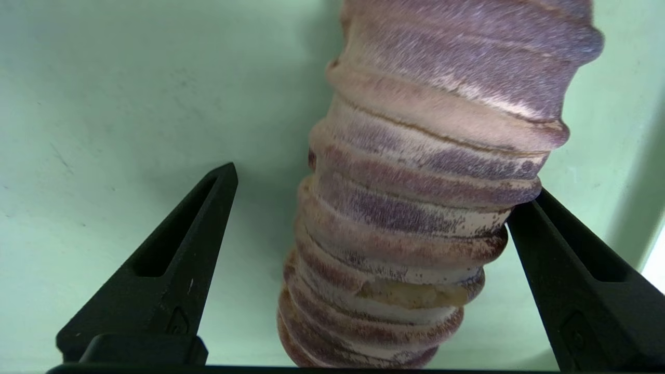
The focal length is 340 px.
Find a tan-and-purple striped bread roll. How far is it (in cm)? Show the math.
Position in the image: (415, 207)
Edges: (308, 149), (522, 202)
Size in pixels = √((522 - 308)² + (202 - 149)²) = 220 px
Actual size ≈ 6.0 cm
Depth = focal length · actual size / size in pixels = 340 · 6.0 / 220 = 9.3 cm
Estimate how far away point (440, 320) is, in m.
0.109
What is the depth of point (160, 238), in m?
0.082
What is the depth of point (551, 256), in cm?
8.4
